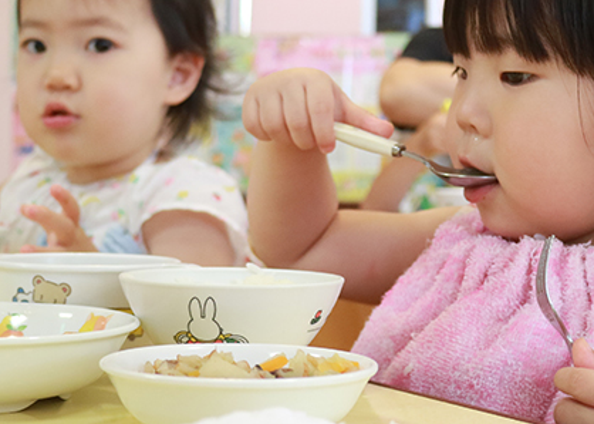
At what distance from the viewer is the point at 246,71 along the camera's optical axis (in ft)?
10.9

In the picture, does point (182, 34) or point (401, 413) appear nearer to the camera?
point (401, 413)

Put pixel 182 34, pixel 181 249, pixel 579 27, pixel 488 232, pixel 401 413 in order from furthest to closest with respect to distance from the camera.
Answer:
pixel 182 34
pixel 181 249
pixel 488 232
pixel 579 27
pixel 401 413

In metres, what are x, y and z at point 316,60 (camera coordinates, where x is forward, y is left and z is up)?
(3.47, -0.08, 0.60)

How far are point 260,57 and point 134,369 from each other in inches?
118

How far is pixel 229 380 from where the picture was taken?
417 mm

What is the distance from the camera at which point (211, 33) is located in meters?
1.69

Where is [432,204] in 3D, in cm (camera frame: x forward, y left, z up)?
(177, -27, 2)

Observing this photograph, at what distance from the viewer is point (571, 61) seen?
75 cm

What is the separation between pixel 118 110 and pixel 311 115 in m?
0.68

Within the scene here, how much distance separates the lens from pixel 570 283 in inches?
31.2

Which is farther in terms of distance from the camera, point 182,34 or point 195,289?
point 182,34

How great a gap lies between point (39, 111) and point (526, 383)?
3.14ft

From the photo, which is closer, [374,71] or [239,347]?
[239,347]

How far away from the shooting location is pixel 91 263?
79cm

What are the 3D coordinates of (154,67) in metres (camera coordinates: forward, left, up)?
(1.51, 0.24, 0.24)

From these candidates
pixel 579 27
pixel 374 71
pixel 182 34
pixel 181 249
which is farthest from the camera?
pixel 374 71

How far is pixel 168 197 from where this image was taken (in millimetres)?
1396

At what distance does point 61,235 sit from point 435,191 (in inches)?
37.3

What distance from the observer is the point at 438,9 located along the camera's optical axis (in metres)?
3.81

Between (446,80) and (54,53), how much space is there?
106cm

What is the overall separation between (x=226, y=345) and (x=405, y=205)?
1538 millimetres

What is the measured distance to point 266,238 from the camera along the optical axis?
1.05 meters
